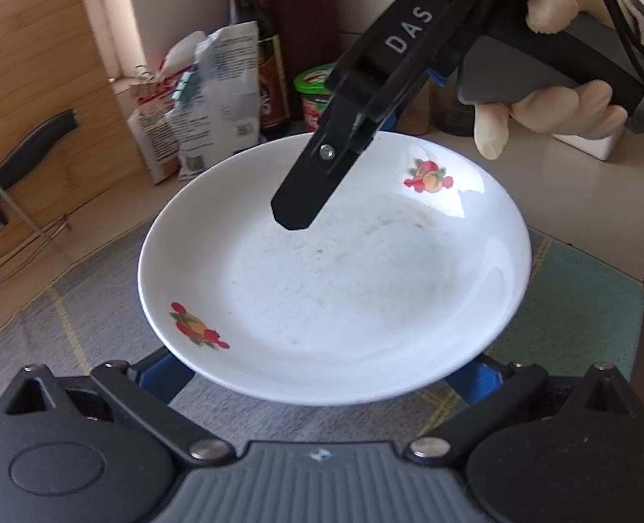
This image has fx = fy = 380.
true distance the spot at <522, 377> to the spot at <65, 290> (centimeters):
35.8
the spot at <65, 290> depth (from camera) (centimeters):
29.2
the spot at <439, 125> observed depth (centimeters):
43.7
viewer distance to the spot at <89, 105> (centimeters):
28.6
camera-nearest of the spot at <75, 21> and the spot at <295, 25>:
spot at <75, 21>
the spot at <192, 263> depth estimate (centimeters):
16.9
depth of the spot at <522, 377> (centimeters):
8.5
